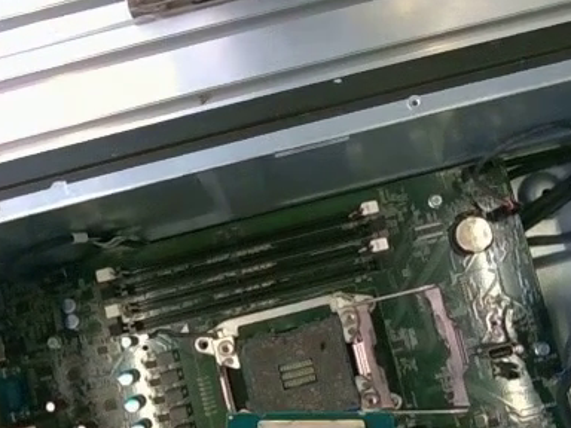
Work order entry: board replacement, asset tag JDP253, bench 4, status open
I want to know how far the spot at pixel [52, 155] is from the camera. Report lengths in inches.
The camera is 7.4 inches from the spot at pixel [52, 155].
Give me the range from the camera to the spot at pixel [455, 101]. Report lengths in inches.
7.6 inches or so.
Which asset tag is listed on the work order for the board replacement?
JDP253
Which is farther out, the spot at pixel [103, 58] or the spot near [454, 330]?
The spot at pixel [103, 58] is more distant.
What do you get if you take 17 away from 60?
43
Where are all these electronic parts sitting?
Inside a metal computer case
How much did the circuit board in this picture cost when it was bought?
I can't tell the board's price from a photo.
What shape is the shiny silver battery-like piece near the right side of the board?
It is round and flat, like a coin.
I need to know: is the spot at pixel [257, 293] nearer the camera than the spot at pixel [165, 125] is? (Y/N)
N
